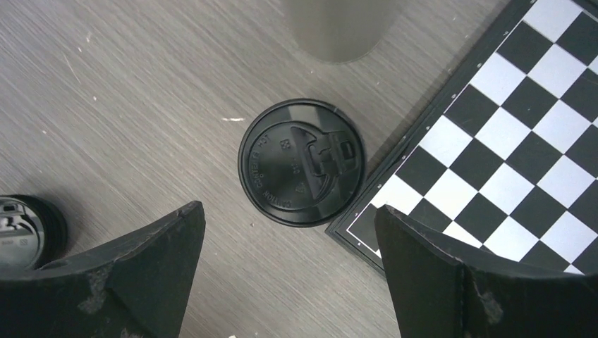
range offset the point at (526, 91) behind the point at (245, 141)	6.8 cm.
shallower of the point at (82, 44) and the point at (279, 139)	The point at (279, 139).
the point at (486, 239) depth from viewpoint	28.6 cm.
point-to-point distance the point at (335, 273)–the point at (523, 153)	21.4 cm.
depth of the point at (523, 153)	27.8 cm.
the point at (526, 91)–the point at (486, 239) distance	14.1 cm.
